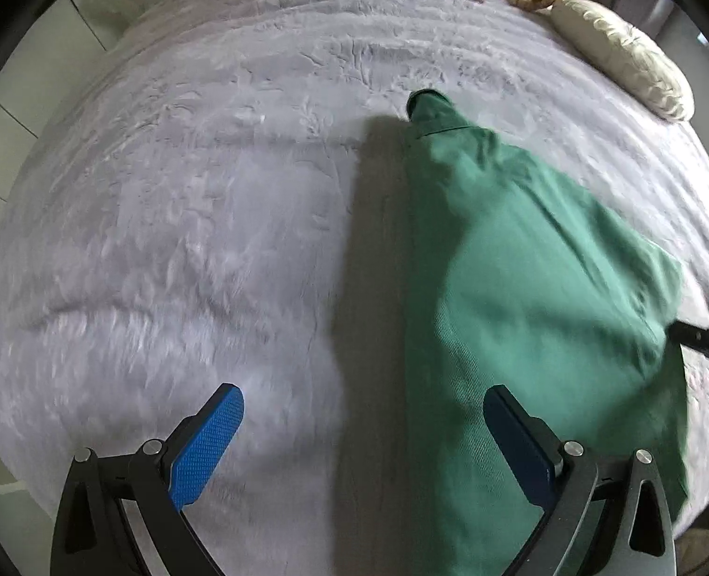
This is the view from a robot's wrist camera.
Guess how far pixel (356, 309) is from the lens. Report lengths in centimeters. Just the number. 18.5
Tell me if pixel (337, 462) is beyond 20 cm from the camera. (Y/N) N
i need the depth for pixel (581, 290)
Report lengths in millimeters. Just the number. 129
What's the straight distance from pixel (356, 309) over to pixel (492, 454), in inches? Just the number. 4.7
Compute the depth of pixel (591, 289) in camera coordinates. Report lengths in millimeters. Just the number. 129
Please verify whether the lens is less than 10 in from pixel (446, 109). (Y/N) Y
